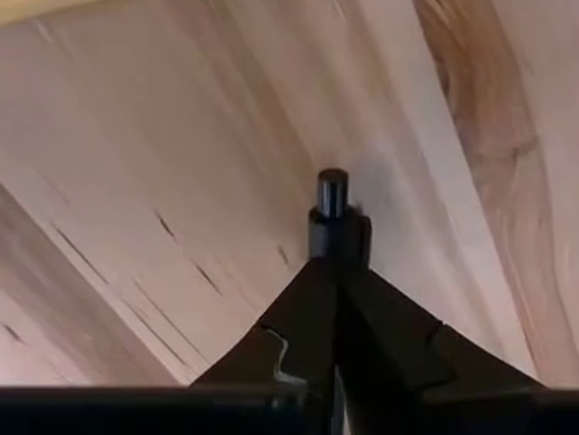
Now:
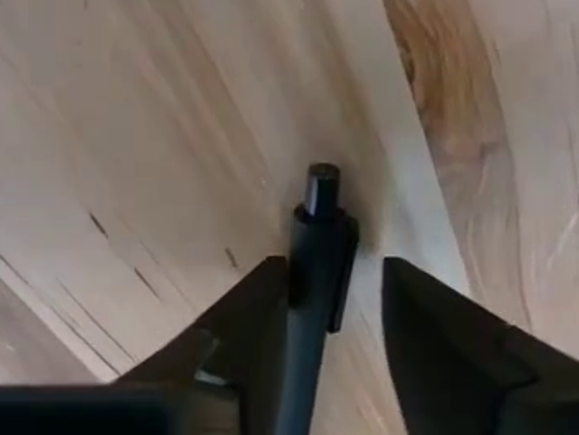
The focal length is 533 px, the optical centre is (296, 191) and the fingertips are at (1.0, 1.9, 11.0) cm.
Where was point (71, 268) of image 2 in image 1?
[142, 266]
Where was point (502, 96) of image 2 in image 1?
[531, 101]
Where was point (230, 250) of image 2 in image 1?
[282, 248]
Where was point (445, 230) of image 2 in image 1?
[481, 228]
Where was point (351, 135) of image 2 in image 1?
[391, 141]
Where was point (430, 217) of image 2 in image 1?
[467, 216]
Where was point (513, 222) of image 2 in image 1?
[546, 221]
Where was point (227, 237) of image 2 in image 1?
[278, 236]
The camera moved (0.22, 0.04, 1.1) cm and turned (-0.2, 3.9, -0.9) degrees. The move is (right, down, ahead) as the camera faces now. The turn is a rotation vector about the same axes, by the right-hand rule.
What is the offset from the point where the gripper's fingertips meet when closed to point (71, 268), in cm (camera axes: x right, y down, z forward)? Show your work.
In image 1: (142, 266)
Lens distortion: small
Without the rotation = (142, 266) rotated by (0.2, -3.9, 0.9) degrees = (101, 263)
Parallax in x = 101 - 71 = 30 px
Pixels from centre = 101 - 296 = -195 px
Depth = (focal length * move right - pixels from centre * move ahead) / parallax = (533 * 0.22 - (-195) * 1.1) / 30 = (117.26 - (-214.5)) / 30 = 331.76 / 30 = 11.1 cm
Right of the camera = (x - centre x) * depth / focal length = (71 - 296) * 11.1 / 533 = -4.7 cm
Down from the camera = (y - centre y) * depth / focal length = (268 - 191) * 11.1 / 533 = 1.6 cm
From the fingertips = (right, down, depth) - fingertips = (-4.7, 1.6, 11.1) - (1.0, 1.9, 11.0) = (-5.7, -0.3, 0.1) cm
Between the fingers? no
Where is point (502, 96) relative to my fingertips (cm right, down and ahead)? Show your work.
In image 1: (531, 101)
Lens distortion: small, but there's too little parallax to triangulate reliably
Estimated depth ≈ 10.0 cm
Right of the camera = (x - centre x) * depth / focal length = (502 - 296) * 10.0 / 533 = 3.9 cm
Down from the camera = (y - centre y) * depth / focal length = (96 - 191) * 10.0 / 533 = -1.8 cm
From the fingertips = (right, down, depth) - fingertips = (3.9, -1.8, 10.0) - (1.0, 1.9, 11.0) = (2.9, -3.7, -1.0) cm
Between the fingers? no
